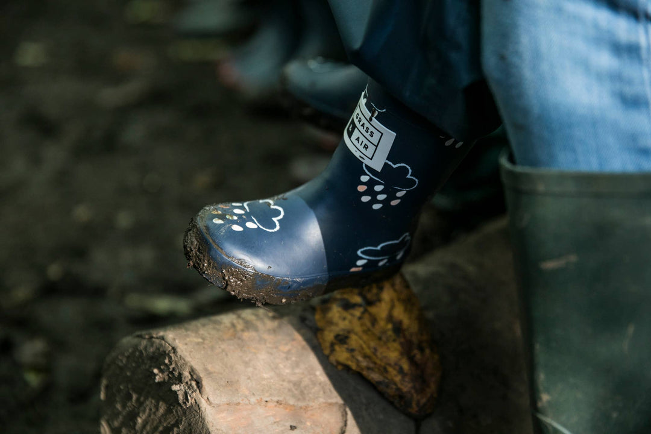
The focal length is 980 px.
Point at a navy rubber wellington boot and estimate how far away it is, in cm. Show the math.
Position in the image: (331, 213)
Edge pixels: (213, 283), (454, 138)
Size in the image = sqrt((454 - 213)^2 + (283 - 138)^2) = 281 px
True size ≈ 20.8 cm
Distance from the camera = focal length * true size / size in the image = 980 * 20.8 / 281 = 72.5 cm
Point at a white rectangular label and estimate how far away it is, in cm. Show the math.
Position in the image: (367, 137)
Edge pixels: (359, 98), (381, 170)
Size in the image = sqrt((381 - 359)^2 + (170 - 98)^2) = 75 px
True size ≈ 5.4 cm
Distance from the camera = focal length * true size / size in the image = 980 * 5.4 / 75 = 70.6 cm
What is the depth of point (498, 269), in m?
0.94
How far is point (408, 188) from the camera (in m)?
0.72
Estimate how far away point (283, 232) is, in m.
0.73
